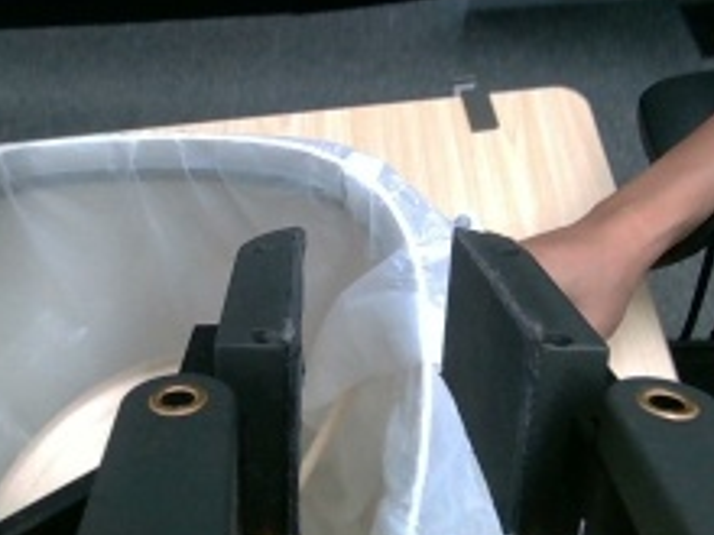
By my estimate, the surface at x=579, y=338 is 8 centimetres from the camera.
The surface at x=56, y=192 is at a depth of 26 centimetres.
Straight-line distance, the surface at x=56, y=192 to the surface at x=86, y=66: 140 centimetres.
Out of the surface at x=640, y=47 and the surface at x=514, y=416, closest to the camera is the surface at x=514, y=416.
The range from the camera to the surface at x=215, y=426 is 7 centimetres.
The surface at x=86, y=66 sits 151 centimetres from the camera.
Relative to the camera, the surface at x=712, y=166 sits at a depth of 40 centimetres.
Between the surface at x=215, y=426 and the surface at x=712, y=166, the distance is 40 centimetres.
